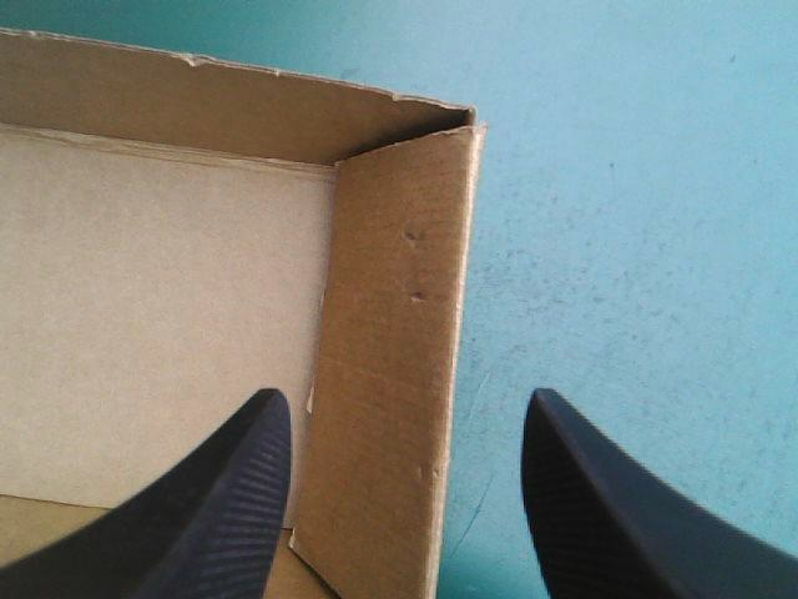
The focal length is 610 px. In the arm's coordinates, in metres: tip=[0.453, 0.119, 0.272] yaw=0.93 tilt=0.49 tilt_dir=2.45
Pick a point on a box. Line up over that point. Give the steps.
Box: pixel (226, 230)
Where the gripper would land: (387, 382)
Offset right in the image ≈ -0.076 m
Offset up in the image ≈ 0.070 m
Image right, in the arm's axes = (cos(yaw), sin(yaw)) = (cos(0.93), sin(0.93)) = (0.598, 0.802)
Image up, in the arm's axes = (-sin(yaw), cos(yaw)) = (-0.802, 0.598)
Move = offset right × image right + offset up × image up = -0.076 × (0.598, 0.802) + 0.070 × (-0.802, 0.598) = (-0.102, -0.019) m
New position = tip + move = (0.453, 0.119) + (-0.102, -0.019) = (0.351, 0.100) m
Length of the move = √((-0.102)² + (-0.019)²) = 0.104 m
Lined up before the move (within 0.02 m)? 0.104 ≥ 0.02, so no
